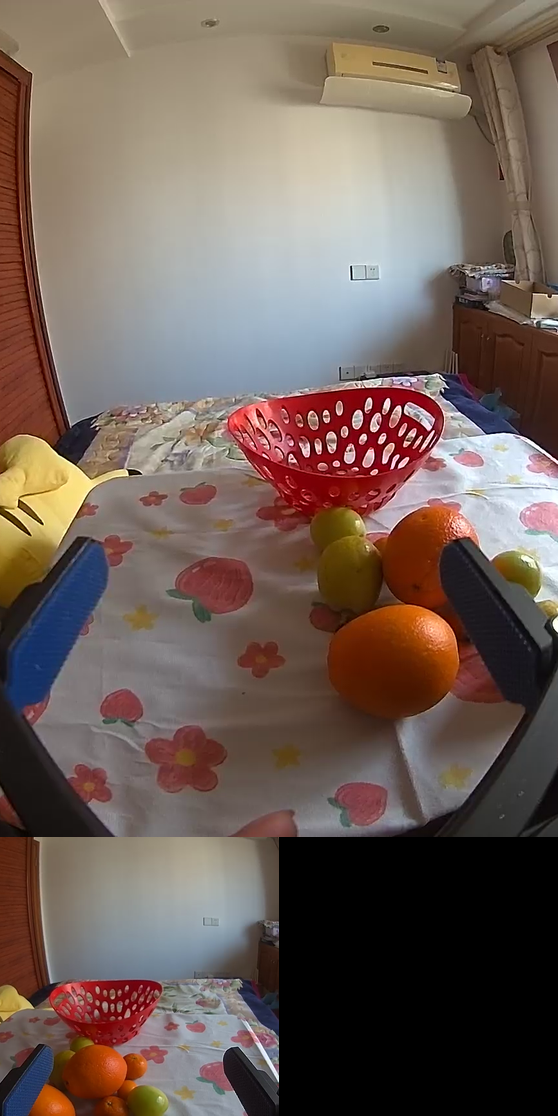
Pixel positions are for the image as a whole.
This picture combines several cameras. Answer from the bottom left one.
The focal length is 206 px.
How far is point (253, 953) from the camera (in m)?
2.076
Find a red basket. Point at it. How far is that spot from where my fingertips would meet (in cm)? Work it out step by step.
Where the fingertips would meet: pixel (140, 1043), depth ≈ 12.9 cm
Red basket: pixel (107, 1009), depth ≈ 53.7 cm
Ahead = object depth - fingertip depth = 53.7 - 12.9 = 40.8 cm
Right of the fingertips ≈ -8.3 cm
Down from the fingertips ≈ 2.3 cm
Straight-line distance = √(ahead² + right² + down²) = √(40.8² + (-8.3)² + 2.3²) = 41.7 cm
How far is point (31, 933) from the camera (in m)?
1.266
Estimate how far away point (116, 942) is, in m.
2.243
